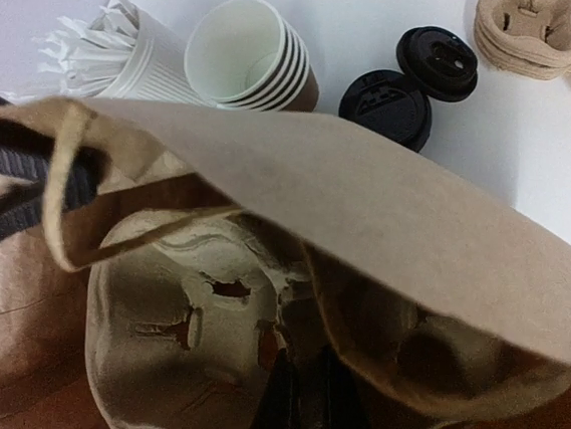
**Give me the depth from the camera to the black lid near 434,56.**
30cm.

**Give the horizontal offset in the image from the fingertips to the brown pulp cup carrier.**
Right 23cm.

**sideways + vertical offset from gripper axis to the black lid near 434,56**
Right 12cm / up 7cm.

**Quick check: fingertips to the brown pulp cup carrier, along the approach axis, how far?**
25cm.

